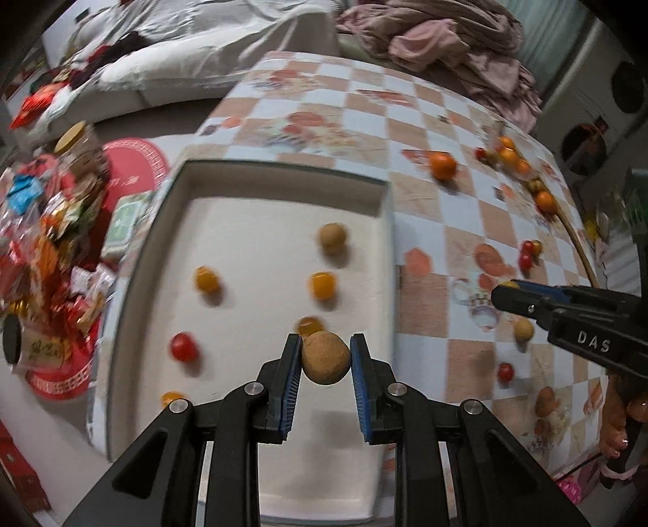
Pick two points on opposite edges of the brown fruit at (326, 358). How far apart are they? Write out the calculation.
True size ≈ 2.6 cm
Endpoints: (326, 330), (326, 385)
Apparent size = 385 - 330 = 55 px
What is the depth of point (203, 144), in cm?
26.1
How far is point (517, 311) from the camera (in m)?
0.135
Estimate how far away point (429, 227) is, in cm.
25.3
